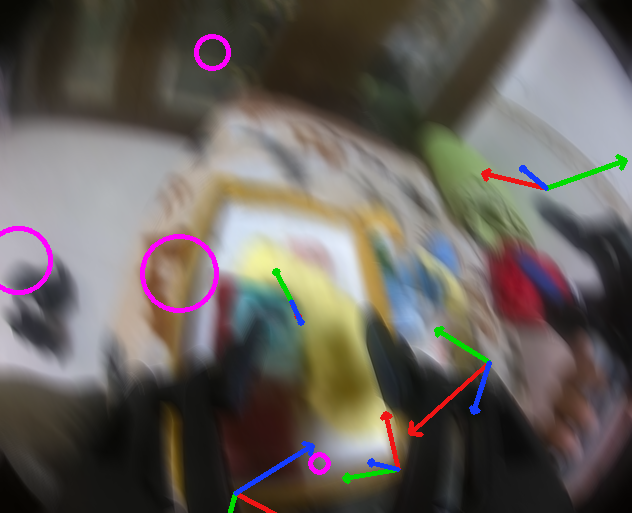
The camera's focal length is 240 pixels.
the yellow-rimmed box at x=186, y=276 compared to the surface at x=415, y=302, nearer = The yellow-rimmed box at x=186, y=276
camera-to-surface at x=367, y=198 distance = 38 cm
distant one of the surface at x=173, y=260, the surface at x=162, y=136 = The surface at x=162, y=136
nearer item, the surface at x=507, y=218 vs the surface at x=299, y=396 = The surface at x=299, y=396
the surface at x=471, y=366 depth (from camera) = 31 cm
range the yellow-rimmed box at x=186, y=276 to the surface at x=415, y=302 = 27 cm
